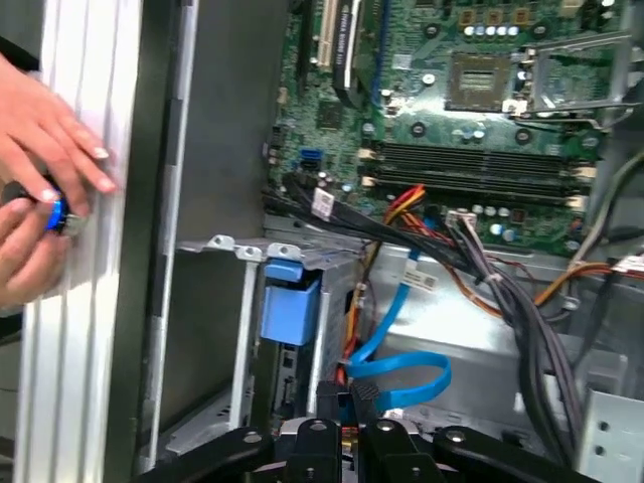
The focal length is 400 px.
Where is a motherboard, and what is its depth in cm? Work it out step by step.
Location: (437, 95)
Edges: (280, 84), (605, 131)
Apparent span = sqrt((605 - 280)^2 + (131 - 84)^2) = 328 px
Real span ≈ 24.6 cm
Distance = focal length * real span / apparent span = 400 * 24.6 / 328 = 30.0 cm
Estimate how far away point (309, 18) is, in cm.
32.1
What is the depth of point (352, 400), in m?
0.146
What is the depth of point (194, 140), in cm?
23.0
